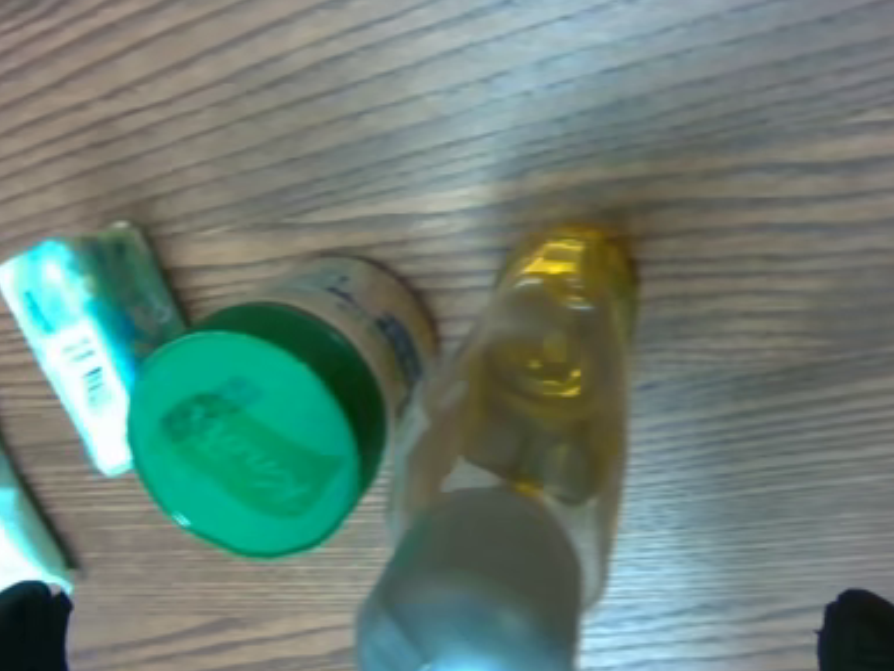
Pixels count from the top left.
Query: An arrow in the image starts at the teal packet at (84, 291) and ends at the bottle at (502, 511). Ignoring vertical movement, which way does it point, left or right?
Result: right
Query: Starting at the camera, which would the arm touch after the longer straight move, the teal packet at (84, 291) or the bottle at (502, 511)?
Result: the teal packet
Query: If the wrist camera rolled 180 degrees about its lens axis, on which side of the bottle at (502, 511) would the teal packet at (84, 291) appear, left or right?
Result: right
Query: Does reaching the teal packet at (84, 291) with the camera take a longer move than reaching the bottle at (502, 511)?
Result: yes
